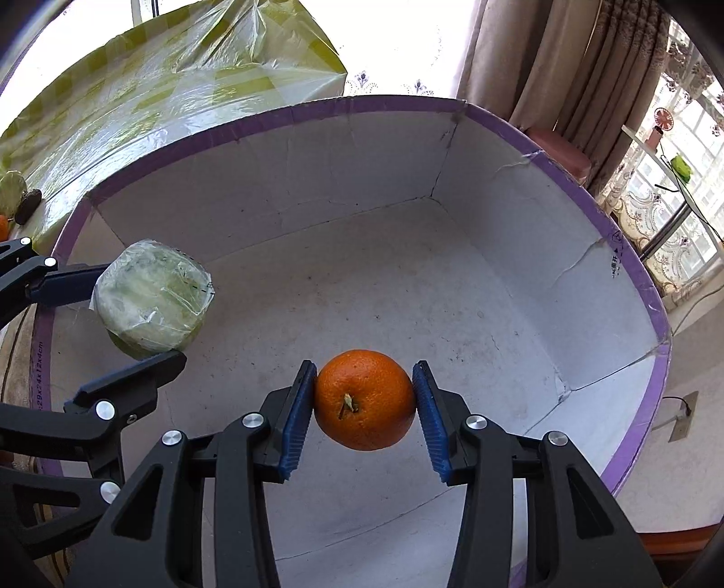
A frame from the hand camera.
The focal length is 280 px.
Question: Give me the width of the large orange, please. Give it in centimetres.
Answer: roughly 3.9 centimeters

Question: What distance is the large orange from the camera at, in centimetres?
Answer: roughly 10.2 centimeters

